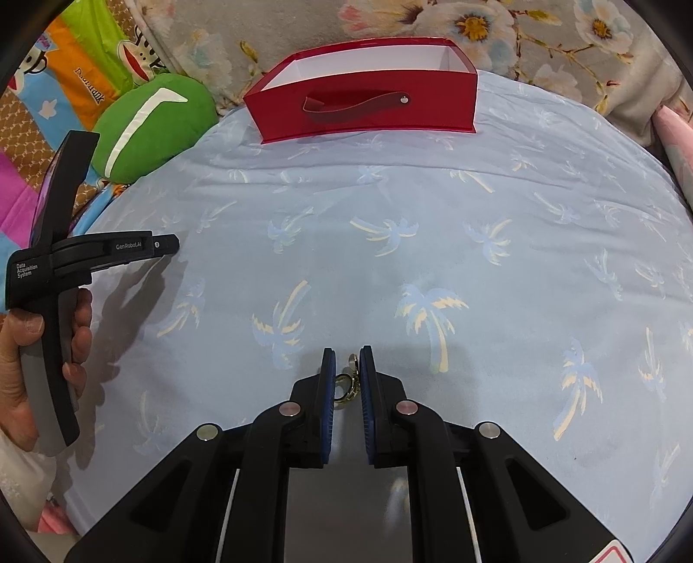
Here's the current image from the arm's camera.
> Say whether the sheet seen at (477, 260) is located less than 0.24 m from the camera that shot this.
Yes
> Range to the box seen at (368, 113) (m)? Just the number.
0.291
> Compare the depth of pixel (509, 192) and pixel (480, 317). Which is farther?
pixel (509, 192)
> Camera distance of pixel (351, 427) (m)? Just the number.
0.116
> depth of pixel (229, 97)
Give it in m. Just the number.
0.507
